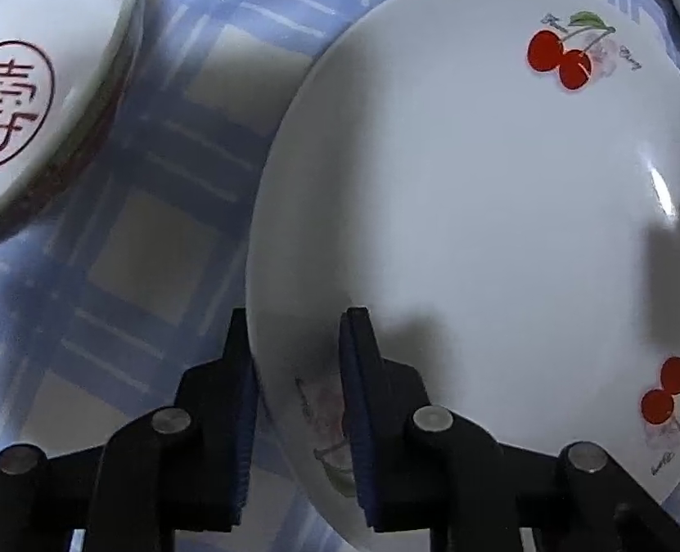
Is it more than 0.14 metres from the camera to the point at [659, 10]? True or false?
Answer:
true
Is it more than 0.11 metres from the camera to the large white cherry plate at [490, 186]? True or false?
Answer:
true
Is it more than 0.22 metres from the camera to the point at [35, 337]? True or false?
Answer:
false
